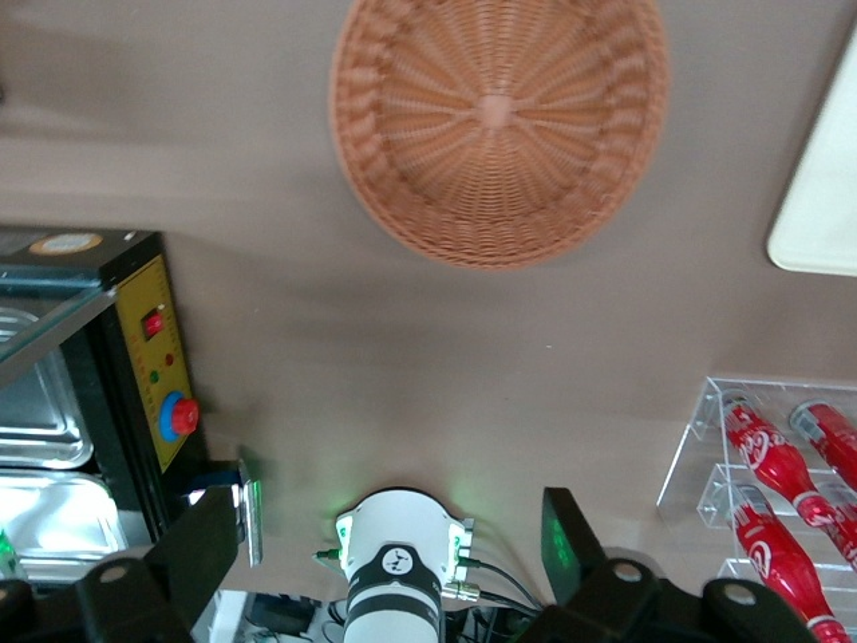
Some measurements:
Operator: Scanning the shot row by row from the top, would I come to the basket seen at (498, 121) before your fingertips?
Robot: Yes.
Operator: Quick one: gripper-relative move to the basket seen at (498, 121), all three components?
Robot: 3.1 inches to the right, 7.6 inches up and 14.5 inches forward.
